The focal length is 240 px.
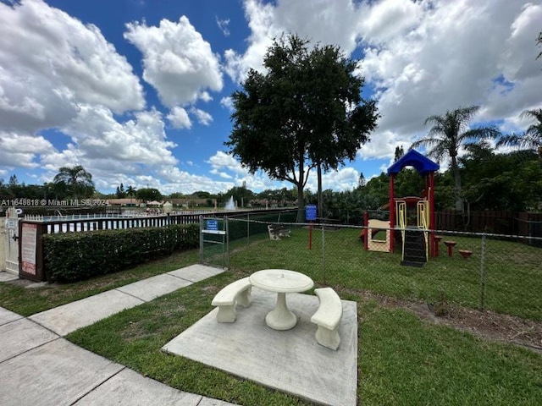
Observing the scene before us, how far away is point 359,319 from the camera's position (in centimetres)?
361

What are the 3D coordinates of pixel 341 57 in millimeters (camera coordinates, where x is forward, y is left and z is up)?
(16250, -4808, 9874)

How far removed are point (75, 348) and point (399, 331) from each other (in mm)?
4026

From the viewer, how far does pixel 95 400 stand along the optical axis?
2051 mm

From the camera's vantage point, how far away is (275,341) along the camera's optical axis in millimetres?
2949

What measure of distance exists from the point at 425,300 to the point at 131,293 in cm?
541

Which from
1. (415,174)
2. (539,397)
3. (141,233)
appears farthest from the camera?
(415,174)

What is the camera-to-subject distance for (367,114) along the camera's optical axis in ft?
57.6

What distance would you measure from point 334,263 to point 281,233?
5.09 meters

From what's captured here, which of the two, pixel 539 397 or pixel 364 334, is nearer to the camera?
pixel 539 397

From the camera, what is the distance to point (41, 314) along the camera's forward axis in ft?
11.9

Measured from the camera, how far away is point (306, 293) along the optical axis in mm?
4598

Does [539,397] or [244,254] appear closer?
[539,397]

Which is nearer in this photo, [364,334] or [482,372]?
[482,372]

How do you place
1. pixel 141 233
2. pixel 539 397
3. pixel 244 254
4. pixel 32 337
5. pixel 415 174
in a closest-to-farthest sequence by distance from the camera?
pixel 539 397 < pixel 32 337 < pixel 141 233 < pixel 244 254 < pixel 415 174

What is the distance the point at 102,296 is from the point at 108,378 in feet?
8.13

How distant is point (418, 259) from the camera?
23.4 feet

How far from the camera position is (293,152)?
17969mm

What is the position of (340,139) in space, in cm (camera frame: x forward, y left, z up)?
(1664, -486, 445)

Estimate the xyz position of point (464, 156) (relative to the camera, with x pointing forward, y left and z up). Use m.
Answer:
(15.59, -12.62, 3.07)

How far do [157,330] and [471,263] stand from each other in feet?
27.6

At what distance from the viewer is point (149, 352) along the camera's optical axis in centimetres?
269

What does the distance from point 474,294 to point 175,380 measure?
17.5ft
